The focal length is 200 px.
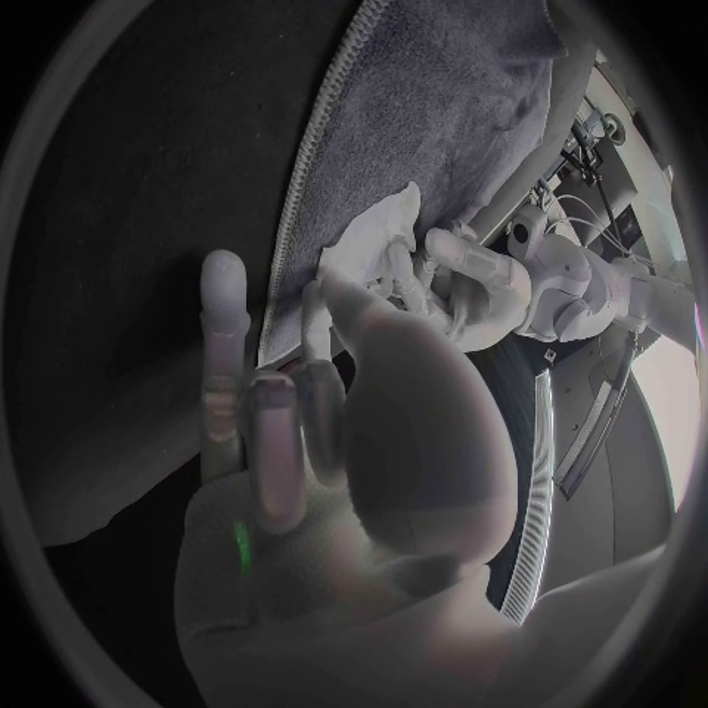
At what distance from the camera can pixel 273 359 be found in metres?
0.184

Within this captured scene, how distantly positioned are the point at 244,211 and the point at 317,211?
0.034 meters

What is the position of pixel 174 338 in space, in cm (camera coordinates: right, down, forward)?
(-8.9, -0.6, 7.8)

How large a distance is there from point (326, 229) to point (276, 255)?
0.029 metres

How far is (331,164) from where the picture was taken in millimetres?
67

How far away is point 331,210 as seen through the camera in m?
0.087

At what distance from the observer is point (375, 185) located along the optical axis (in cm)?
9.2

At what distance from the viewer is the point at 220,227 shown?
6.0 centimetres

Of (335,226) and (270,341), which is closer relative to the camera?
(335,226)

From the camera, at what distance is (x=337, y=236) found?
0.357 ft

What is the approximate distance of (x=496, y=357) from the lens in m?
1.543

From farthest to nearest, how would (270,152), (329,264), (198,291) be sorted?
(329,264) → (198,291) → (270,152)

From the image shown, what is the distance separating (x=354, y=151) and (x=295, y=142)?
27 millimetres

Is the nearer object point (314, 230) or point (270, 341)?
point (314, 230)

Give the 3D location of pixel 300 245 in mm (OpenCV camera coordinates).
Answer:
(-25, -45, 94)

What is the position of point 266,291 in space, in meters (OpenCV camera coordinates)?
(-0.048, -0.029, 0.108)

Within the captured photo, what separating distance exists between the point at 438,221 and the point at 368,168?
0.149 meters

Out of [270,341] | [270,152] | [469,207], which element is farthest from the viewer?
[469,207]

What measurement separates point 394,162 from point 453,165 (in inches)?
2.90

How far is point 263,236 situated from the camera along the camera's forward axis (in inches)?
3.06

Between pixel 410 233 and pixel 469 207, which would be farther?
pixel 469 207

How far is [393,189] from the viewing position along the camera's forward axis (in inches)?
4.08

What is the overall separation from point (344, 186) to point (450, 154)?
3.58 inches
